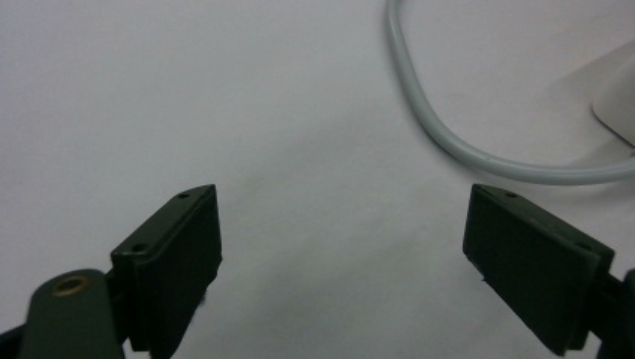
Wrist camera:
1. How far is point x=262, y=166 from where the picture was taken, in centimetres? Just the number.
15.2
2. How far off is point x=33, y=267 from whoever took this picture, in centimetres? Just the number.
13.9
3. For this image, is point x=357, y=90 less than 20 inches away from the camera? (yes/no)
yes
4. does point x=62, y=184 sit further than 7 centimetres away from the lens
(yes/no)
yes
